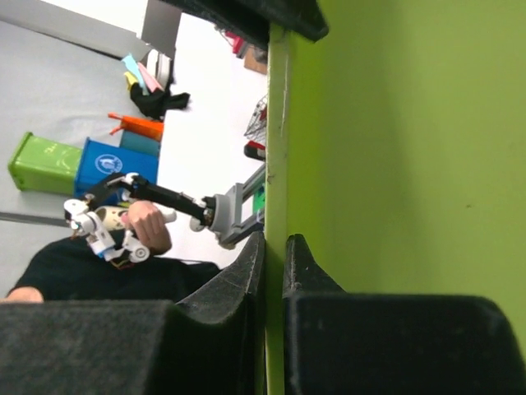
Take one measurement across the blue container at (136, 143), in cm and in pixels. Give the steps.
Actual span ≈ 27.8 cm
Edge pixels: (121, 138), (159, 149)
Apparent span = sqrt((159 - 121)^2 + (149 - 138)^2) = 40 px
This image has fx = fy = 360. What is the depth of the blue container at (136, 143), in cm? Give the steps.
Depth = focal length * actual span / apparent span = 360 * 27.8 / 40 = 250.2 cm
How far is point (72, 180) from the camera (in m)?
2.527
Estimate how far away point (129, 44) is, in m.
3.090
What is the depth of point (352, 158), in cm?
19.1
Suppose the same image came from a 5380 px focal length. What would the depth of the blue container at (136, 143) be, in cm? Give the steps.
Depth = focal length * actual span / apparent span = 5380 * 27.8 / 40 = 3739.1 cm
